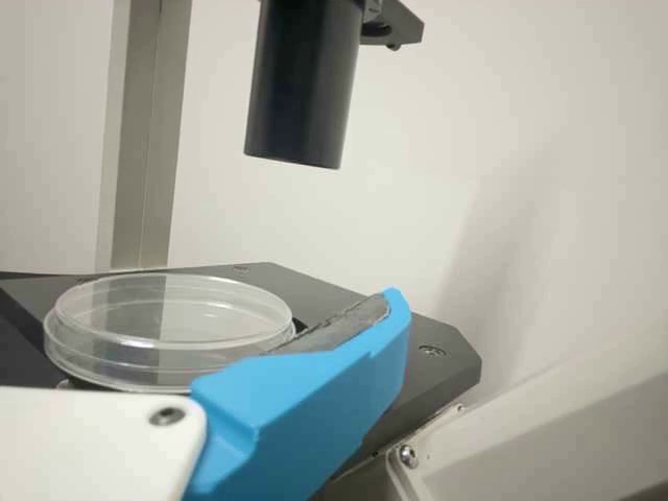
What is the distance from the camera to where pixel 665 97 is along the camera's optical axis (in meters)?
0.284

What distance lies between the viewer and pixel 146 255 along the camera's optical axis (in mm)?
315

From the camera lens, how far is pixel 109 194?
0.294 metres

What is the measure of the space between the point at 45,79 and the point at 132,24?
0.454 m

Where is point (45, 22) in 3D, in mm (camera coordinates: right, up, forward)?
(-367, 296, 593)

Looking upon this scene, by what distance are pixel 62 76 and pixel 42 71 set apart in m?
0.028

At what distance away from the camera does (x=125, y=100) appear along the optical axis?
0.279 m

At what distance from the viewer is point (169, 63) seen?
11.53 inches

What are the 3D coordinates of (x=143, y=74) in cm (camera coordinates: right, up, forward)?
(-11.5, 10.9, 28.3)

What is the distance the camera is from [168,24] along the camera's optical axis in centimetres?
28.5

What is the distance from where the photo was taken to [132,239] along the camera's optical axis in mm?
305

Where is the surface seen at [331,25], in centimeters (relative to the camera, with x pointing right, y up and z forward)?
(0.1, 9.4, 19.0)

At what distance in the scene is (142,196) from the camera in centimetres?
30.3

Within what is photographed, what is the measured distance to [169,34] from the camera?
0.944 ft
